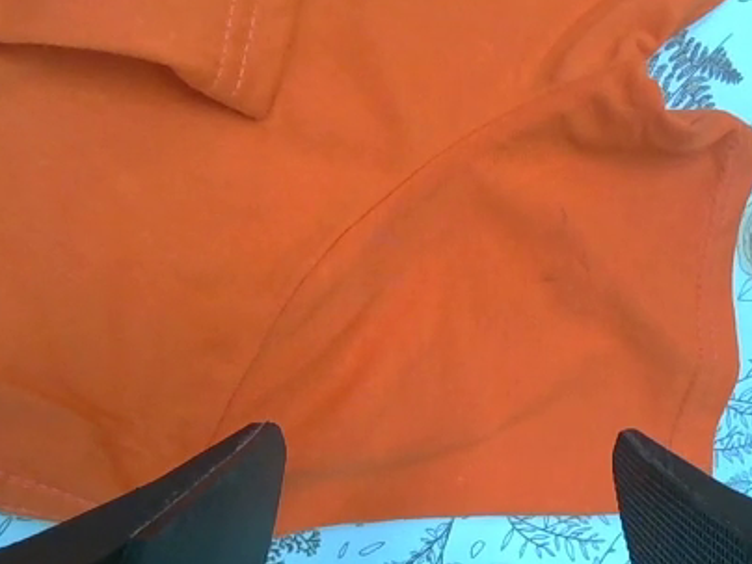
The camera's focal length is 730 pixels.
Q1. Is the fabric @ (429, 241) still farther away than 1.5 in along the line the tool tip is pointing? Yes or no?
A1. yes

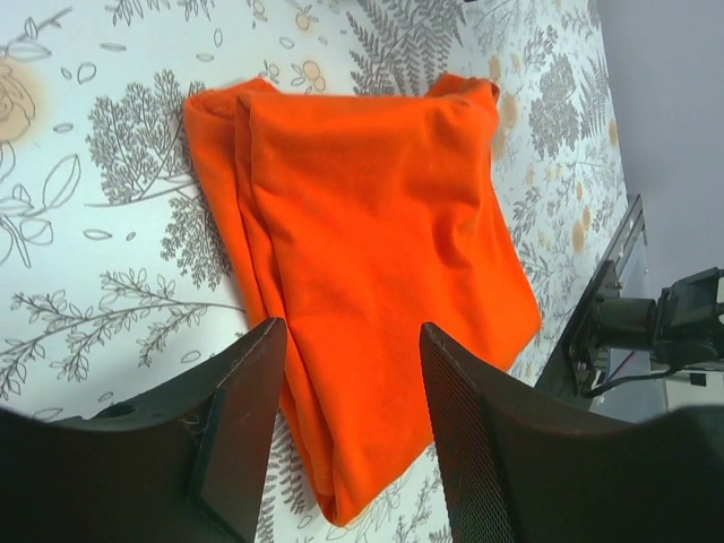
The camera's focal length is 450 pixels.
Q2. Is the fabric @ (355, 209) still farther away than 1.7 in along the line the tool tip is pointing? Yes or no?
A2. yes

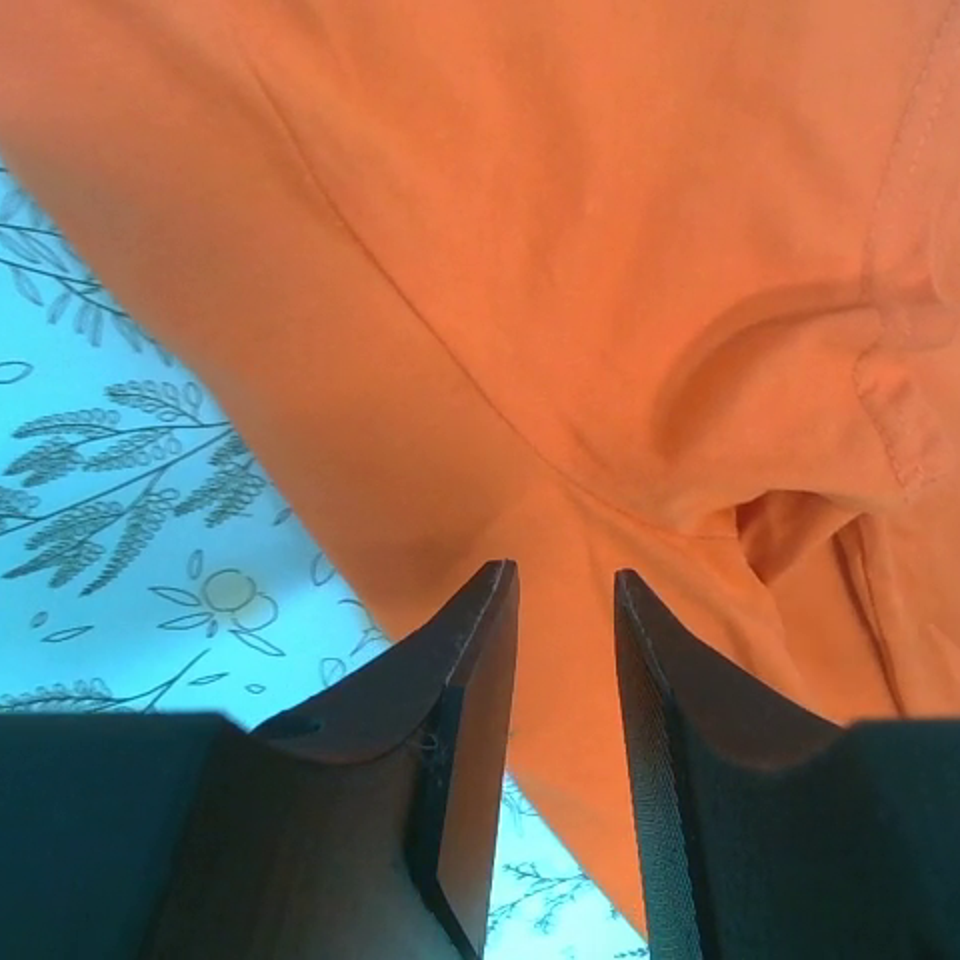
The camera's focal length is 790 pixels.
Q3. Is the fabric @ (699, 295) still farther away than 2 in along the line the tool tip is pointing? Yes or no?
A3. yes

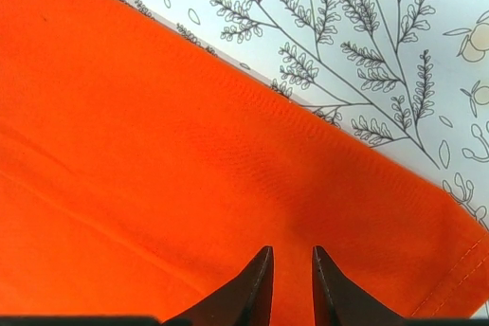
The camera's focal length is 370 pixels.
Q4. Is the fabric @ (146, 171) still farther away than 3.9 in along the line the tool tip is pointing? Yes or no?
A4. no

